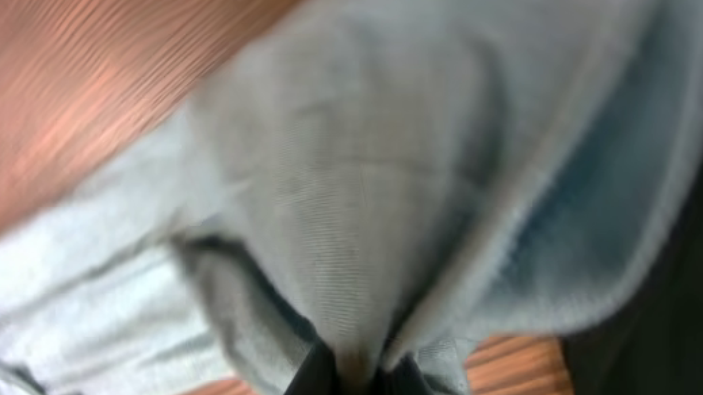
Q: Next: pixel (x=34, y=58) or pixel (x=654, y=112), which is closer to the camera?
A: Pixel (x=654, y=112).
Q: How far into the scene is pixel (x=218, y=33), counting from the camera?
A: Approximately 190 mm.
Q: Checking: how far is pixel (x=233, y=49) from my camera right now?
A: Approximately 192 mm.
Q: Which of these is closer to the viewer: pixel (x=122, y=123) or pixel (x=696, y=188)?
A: Pixel (x=696, y=188).
